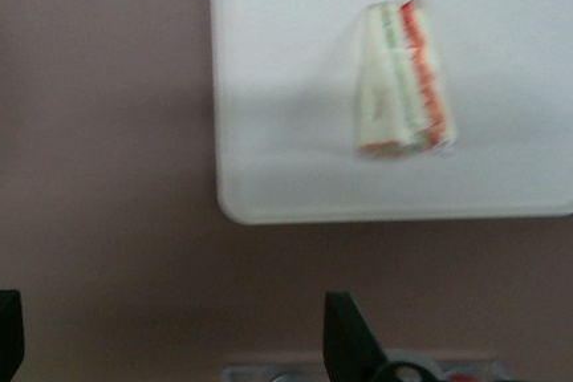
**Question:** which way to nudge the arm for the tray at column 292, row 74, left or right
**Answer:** Right.

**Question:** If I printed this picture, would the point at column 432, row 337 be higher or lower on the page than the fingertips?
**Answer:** Lower.

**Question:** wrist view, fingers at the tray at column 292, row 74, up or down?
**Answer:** Up.

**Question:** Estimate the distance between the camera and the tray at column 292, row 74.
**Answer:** Roughly 0.484 m.

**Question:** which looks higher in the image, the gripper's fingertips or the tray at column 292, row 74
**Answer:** The tray at column 292, row 74.

